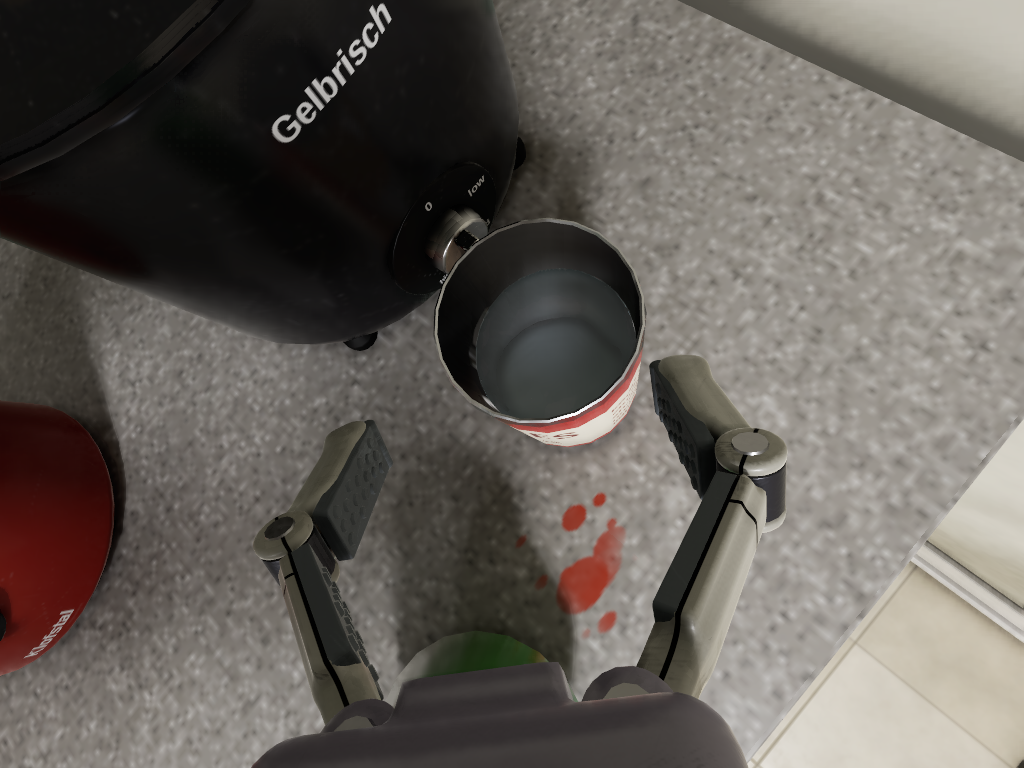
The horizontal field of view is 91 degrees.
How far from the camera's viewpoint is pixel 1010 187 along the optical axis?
250mm

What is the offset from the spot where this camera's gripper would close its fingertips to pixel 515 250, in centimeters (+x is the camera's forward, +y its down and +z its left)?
(6.9, -6.4, -0.1)

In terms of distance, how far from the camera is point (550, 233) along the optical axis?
0.615 ft

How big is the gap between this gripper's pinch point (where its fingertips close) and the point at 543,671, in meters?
0.07

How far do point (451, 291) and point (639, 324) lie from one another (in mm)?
70

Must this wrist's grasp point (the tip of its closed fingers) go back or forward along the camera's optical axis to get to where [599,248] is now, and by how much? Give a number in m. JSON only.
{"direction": "forward", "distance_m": 0.053}

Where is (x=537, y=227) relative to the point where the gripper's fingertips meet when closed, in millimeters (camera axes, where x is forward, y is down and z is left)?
(54, -69, -9)

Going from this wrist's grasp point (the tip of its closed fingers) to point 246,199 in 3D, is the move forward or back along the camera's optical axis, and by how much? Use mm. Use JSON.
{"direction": "forward", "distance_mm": 36}

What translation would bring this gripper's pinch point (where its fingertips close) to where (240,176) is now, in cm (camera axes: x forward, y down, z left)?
(2.8, -7.7, 8.5)

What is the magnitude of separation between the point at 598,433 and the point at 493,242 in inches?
4.13

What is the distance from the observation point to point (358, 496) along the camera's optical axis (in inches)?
4.69

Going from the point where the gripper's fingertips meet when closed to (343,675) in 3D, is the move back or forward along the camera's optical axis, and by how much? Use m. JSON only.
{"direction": "back", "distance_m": 0.054}

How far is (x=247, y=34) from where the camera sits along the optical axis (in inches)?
5.12

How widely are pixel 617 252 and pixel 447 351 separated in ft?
0.23

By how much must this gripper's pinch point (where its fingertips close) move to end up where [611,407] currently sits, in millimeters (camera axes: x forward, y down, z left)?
(60, -3, -37)

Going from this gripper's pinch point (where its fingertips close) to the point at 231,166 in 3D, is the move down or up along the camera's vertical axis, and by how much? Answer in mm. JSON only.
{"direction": "up", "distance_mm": 78}

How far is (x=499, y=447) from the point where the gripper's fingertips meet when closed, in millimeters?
153

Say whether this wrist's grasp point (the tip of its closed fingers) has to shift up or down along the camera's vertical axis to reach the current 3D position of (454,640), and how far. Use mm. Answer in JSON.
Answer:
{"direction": "down", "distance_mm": 102}

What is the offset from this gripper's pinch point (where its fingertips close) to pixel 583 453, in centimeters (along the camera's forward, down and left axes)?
(14.0, 2.6, -3.8)

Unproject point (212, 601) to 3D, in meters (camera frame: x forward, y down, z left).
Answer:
(0.298, 0.129, 0.178)
